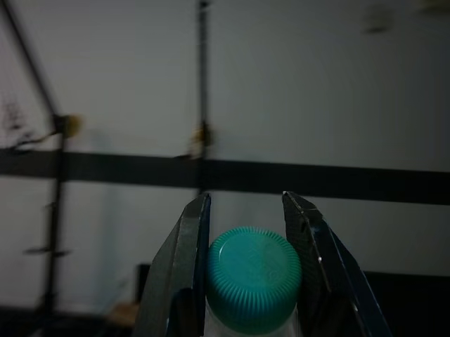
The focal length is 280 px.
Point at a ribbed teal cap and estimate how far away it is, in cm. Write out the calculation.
Position in the image: (254, 276)
Edge pixels: (207, 280), (300, 280)
Size in the image = 300 - 207 = 93 px
True size ≈ 2.5 cm
Distance from the camera = focal length · true size / size in the image = 280 · 2.5 / 93 = 7.5 cm
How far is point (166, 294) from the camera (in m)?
0.06
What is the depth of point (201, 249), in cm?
7.8
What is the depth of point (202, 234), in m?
0.08
